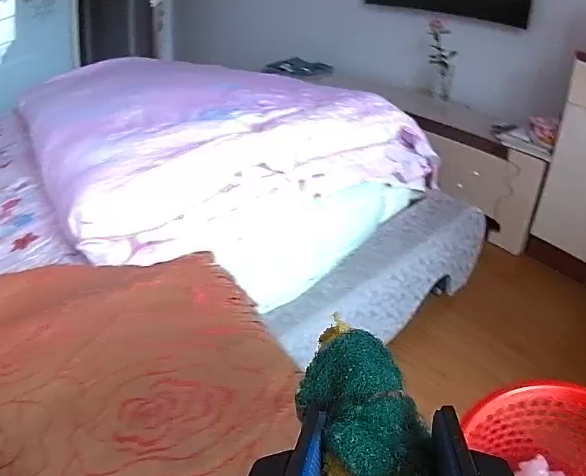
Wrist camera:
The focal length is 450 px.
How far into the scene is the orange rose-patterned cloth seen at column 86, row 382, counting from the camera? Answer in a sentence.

It's about 0.285 m away.

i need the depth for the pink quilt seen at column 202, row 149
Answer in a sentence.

I'd say 0.774 m.

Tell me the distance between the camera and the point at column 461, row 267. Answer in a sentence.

It's roughly 1.236 m from the lens.

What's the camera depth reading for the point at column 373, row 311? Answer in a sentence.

The point at column 373, row 311 sits about 0.995 m away.

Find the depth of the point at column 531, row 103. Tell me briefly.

Roughly 1.680 m from the viewpoint.

